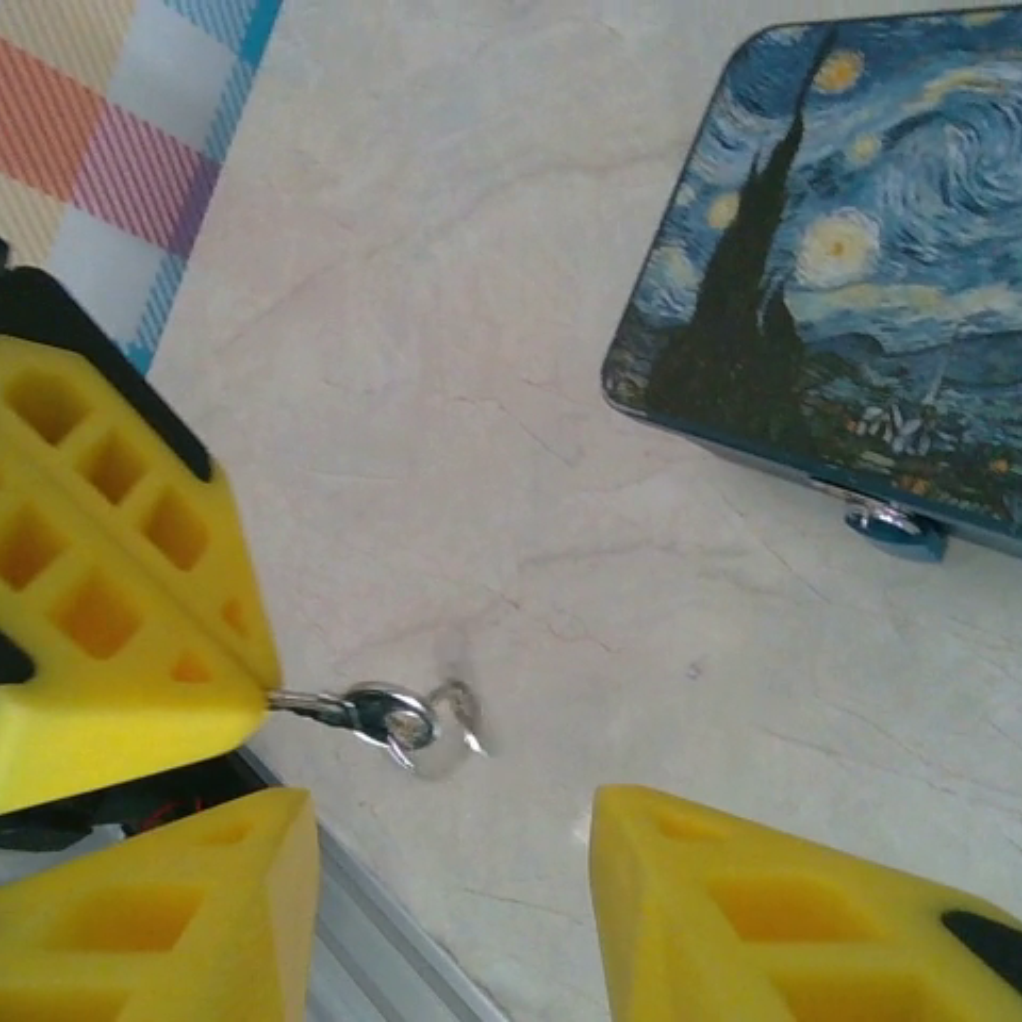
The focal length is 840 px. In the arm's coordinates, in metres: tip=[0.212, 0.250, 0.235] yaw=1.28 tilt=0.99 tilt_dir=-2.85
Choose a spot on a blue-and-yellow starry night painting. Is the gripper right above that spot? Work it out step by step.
Blue-and-yellow starry night painting: at (916, 320)
Where the gripper would land: (925, 794)
Offset right in the image ~ 0.035 m
Offset up in the image ~ 0.118 m
Image right, in the arm's axes = (cos(yaw), sin(yaw)) = (cos(1.28), sin(1.28)) = (0.287, 0.958)
Image up, in the arm's axes = (-sin(yaw), cos(yaw)) = (-0.958, 0.287)
Move = offset right * image right + offset up * image up = 0.035 * (0.287, 0.958) + 0.118 * (-0.958, 0.287) = (-0.103, 0.067) m
Goal = tip + move = (0.212, 0.250) + (-0.103, 0.067) = (0.109, 0.317) m
Length of the move = sqrt((-0.103)**2 + 0.067**2) = 0.123 m
Lined up (within 0.02 m)? 0.123 >= 0.02, so no
